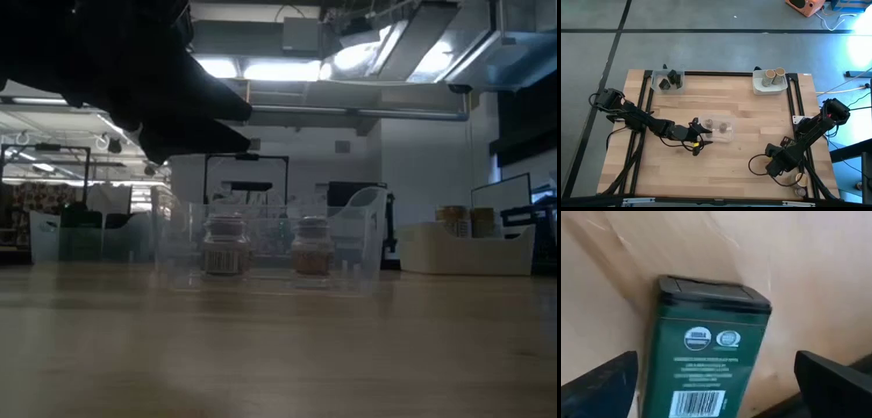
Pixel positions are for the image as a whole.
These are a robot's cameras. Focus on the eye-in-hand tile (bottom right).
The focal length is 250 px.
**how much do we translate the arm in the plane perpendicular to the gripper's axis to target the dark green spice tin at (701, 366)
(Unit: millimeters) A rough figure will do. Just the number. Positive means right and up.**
-8, -12

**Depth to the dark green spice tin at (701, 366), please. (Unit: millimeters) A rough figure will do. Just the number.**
129

